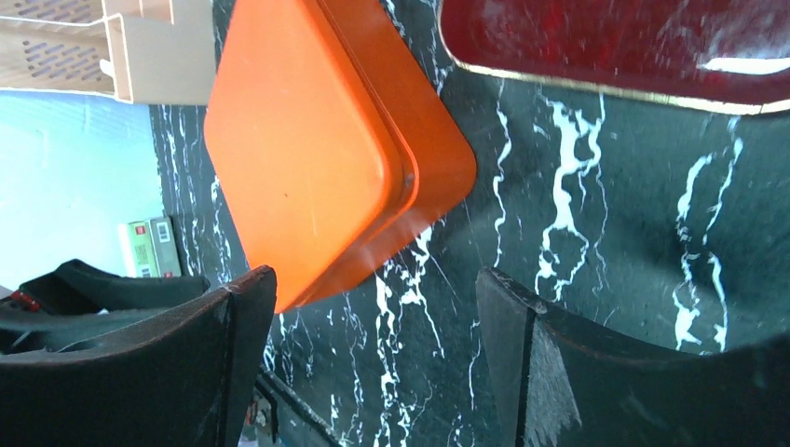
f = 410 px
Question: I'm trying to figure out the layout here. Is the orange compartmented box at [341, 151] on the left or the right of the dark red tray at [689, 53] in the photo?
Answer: left

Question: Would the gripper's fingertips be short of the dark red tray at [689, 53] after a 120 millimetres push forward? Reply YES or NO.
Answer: NO

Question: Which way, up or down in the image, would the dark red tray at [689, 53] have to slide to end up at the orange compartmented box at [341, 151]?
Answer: down

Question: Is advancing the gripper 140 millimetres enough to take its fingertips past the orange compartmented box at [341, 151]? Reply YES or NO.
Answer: YES

